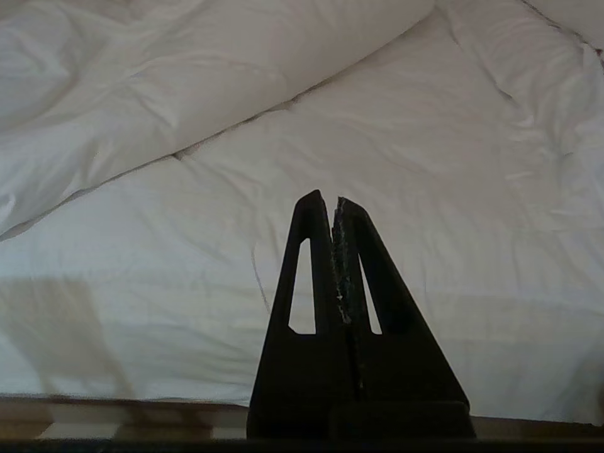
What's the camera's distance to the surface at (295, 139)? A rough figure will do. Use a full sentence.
From the viewpoint of this photo, the surface at (295, 139) is 55 centimetres away.
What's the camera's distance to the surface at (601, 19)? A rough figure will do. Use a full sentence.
From the viewpoint of this photo, the surface at (601, 19) is 50 centimetres away.
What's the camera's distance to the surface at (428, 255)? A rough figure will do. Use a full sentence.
From the viewpoint of this photo, the surface at (428, 255) is 42 centimetres away.
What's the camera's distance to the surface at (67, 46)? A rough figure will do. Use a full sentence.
From the viewpoint of this photo, the surface at (67, 46) is 60 centimetres away.
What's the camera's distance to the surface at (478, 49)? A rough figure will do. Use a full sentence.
From the viewpoint of this photo, the surface at (478, 49) is 73 centimetres away.
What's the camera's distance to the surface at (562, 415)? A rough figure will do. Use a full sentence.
From the viewpoint of this photo, the surface at (562, 415) is 44 centimetres away.
